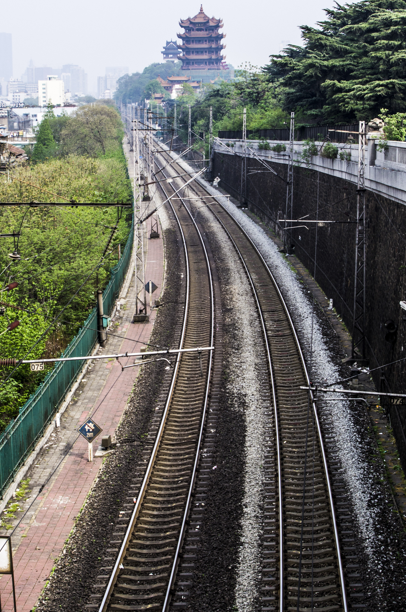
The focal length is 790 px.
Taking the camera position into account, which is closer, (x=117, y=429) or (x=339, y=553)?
(x=339, y=553)

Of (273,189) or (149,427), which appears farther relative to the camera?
(273,189)

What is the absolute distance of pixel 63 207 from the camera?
126 feet

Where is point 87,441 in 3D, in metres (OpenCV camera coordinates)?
(-2.86, 3.39, 19.51)

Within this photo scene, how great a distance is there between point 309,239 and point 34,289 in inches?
536

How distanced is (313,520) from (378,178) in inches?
460

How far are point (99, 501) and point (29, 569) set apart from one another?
265 centimetres

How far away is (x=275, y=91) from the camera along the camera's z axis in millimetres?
66765

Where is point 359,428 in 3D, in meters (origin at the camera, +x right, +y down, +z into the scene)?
(3.93, 3.09, 19.89)

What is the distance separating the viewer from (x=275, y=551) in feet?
47.9

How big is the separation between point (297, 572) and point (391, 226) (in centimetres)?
1126

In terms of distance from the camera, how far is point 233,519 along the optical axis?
1570 centimetres

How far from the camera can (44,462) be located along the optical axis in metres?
19.1

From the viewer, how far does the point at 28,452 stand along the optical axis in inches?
747

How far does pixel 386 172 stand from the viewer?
73.0 ft

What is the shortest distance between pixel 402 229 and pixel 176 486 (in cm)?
873

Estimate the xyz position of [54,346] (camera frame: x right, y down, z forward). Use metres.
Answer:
(-5.35, 1.45, 28.23)

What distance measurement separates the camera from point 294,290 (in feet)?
110

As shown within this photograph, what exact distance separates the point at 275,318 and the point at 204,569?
16202 mm

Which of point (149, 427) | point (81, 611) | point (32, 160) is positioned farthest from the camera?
point (32, 160)

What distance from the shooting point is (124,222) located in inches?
1784

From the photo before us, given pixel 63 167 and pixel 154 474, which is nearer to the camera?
pixel 154 474

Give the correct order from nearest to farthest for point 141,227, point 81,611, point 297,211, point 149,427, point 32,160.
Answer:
point 81,611 → point 149,427 → point 141,227 → point 297,211 → point 32,160
